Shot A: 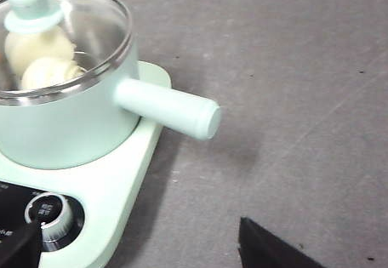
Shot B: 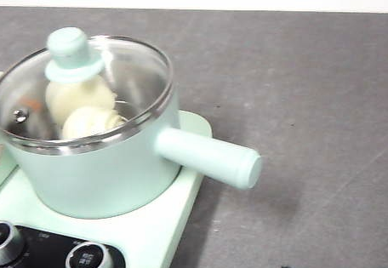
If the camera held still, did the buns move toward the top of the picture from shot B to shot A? yes
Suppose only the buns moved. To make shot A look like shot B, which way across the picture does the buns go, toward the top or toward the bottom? toward the bottom
